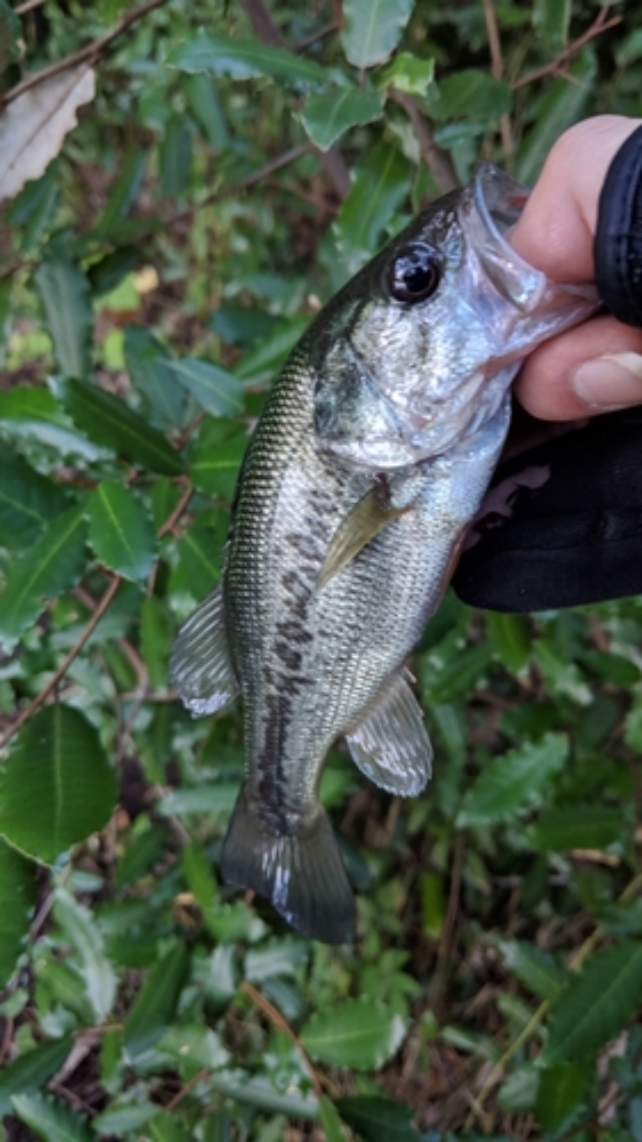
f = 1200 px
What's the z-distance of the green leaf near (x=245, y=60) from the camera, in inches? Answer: 13.2in
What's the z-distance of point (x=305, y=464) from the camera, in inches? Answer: 13.1in
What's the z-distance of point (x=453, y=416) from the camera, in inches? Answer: 12.5in
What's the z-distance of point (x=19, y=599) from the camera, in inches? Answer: 13.7in
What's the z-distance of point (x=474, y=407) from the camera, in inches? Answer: 12.5in
